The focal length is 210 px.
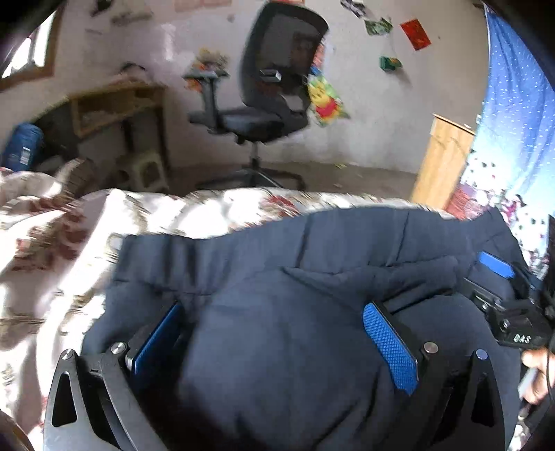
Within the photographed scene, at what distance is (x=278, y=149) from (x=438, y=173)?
4.104ft

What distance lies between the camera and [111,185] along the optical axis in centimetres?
113.6

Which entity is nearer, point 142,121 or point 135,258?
point 135,258

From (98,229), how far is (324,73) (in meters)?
1.794

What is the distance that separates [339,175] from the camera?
1.599 metres

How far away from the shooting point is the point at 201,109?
4.372 feet

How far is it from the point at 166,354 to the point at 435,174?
1.510m

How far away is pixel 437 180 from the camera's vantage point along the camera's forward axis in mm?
1014

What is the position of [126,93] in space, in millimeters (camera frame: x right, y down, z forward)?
(-718, -716, 655)

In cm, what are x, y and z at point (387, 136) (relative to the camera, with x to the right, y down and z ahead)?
(109.8, -101.1, 167.0)

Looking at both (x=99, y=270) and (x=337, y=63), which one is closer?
(x=99, y=270)

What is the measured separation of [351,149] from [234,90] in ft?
3.698

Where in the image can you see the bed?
(52,243)

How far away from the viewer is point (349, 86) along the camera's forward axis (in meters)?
1.352

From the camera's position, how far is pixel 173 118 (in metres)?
1.331

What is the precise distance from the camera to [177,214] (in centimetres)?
29.0

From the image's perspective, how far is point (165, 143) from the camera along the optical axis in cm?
144.3
